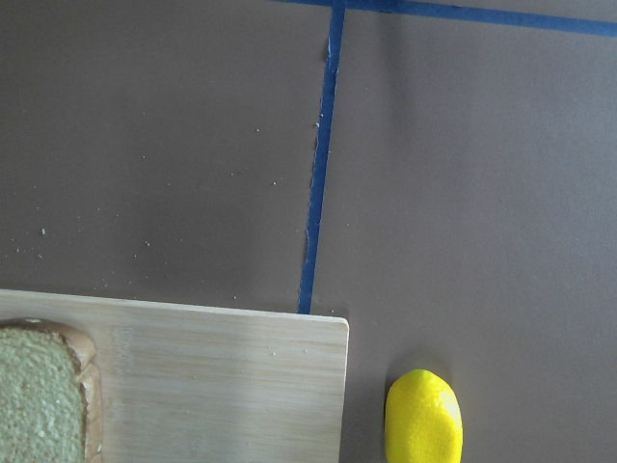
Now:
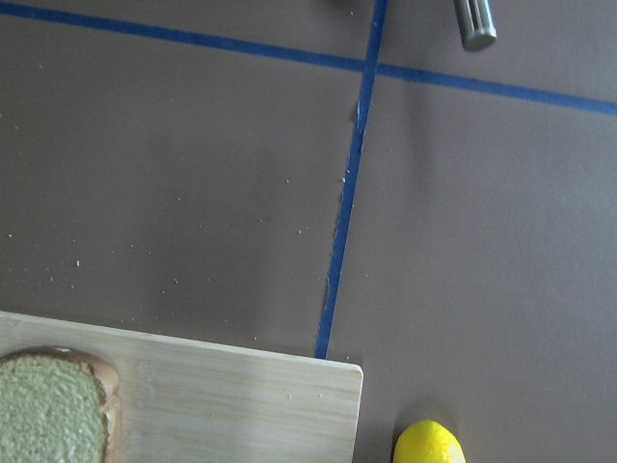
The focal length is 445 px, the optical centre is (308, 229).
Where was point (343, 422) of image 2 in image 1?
[331, 377]
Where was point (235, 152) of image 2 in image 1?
[200, 102]
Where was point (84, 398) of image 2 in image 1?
[58, 369]
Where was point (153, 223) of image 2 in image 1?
[119, 183]
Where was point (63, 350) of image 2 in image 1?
[32, 321]
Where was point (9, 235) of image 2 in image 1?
out of view
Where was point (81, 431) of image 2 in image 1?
[59, 402]
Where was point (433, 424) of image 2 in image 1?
[424, 373]
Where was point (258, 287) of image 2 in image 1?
[235, 244]
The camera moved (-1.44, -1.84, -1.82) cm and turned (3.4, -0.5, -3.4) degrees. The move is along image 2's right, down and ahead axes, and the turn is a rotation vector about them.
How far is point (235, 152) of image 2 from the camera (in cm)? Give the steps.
Match in image 1: (200, 102)
Lens distortion: small
Corrected for the turn = (200, 102) rotated by (-3.4, 0.5, 3.4) degrees = (213, 124)
Parallax in y = 124 - 152 = -28 px
Pixels from centre = 124 - 229 = -105 px
Depth = (focal length × move down - pixels from centre × move ahead) / parallax = (445 × (-1.84) - (-105) × (-1.82)) / (-28) = (-818.8 - 191.1) / (-28) = -1009.9 / (-28) = 36.1 cm
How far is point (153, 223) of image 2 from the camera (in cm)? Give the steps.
Match in image 1: (119, 183)
Lens distortion: small
Corrected for the turn = (119, 183) rotated by (-3.4, 0.5, 3.4) degrees = (127, 199)
Parallax in x = 127 - 153 = -26 px
Pixels from centre = 127 - 308 = -181 px
Depth = (focal length × move right - pixels from centre × move ahead) / parallax = (445 × (-1.44) - (-181) × (-1.82)) / (-26) = (-640.8 - 329.42) / (-26) = -970.22 / (-26) = 37.3 cm
